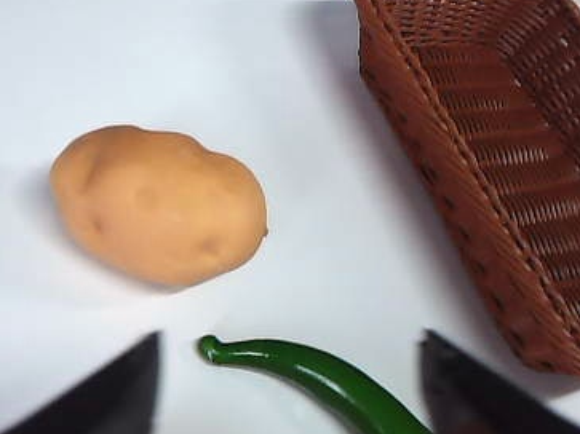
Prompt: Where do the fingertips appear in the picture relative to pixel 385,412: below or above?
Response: above

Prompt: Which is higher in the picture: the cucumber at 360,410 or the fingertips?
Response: the fingertips

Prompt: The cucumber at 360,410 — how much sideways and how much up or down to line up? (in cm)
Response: right: 3.0 and down: 12.0

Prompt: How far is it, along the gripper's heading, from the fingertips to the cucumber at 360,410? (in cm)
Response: 15.0

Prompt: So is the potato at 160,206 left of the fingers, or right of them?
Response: left

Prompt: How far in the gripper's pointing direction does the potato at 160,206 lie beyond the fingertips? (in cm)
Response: 15.3

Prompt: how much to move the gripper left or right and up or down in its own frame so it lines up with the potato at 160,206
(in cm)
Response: left: 5.2 and down: 2.7

